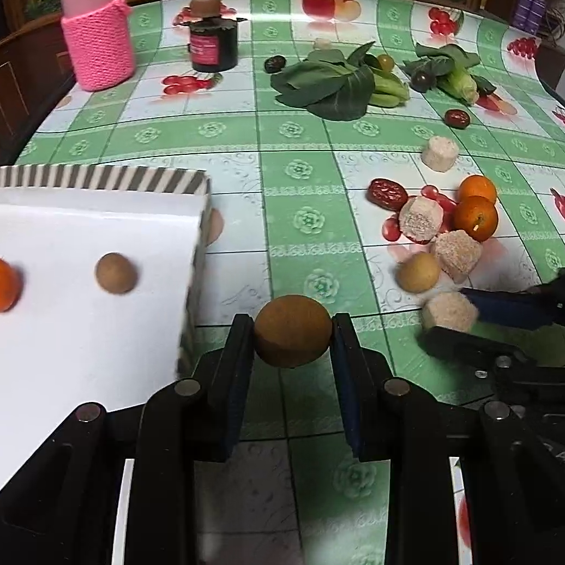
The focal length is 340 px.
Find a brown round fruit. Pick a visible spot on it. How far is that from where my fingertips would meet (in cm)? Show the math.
Where the fingertips would meet: at (290, 324), depth ~ 13.1 cm
Brown round fruit: at (292, 330), depth ~ 10.5 cm
Forward = object depth - fingertip depth = 10.5 - 13.1 = -2.6 cm
Right of the fingertips ~ 0.1 cm
Down from the fingertips ~ -0.5 cm
Total distance = sqrt(forward**2 + right**2 + down**2) = sqrt((-2.6)**2 + 0.1**2 + (-0.5)**2) = 2.6 cm
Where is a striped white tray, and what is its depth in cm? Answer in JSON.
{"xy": [89, 178], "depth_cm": 18.3}
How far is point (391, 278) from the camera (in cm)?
19.0
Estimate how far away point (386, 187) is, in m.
0.215
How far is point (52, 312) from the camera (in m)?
0.151
